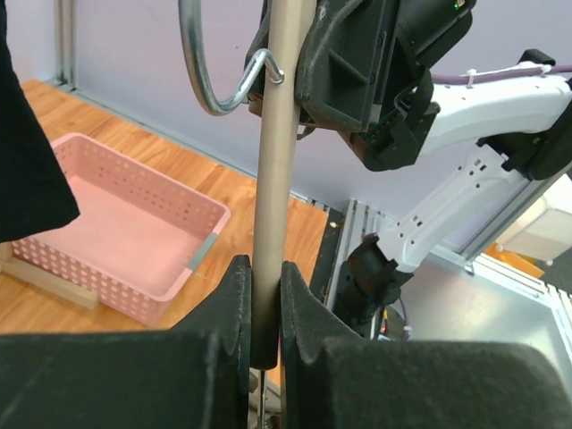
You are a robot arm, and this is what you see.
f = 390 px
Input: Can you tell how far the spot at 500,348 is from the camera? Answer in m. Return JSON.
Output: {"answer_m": 0.034}
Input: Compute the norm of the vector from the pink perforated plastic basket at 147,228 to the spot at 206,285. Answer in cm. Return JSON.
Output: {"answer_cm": 14.0}
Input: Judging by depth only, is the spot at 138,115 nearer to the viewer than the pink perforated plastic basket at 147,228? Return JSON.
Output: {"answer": false}
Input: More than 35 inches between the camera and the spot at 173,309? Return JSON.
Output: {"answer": false}
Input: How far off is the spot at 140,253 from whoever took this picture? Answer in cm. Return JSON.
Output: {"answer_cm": 59.0}
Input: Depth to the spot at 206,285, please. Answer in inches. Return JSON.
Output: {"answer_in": 23.5}
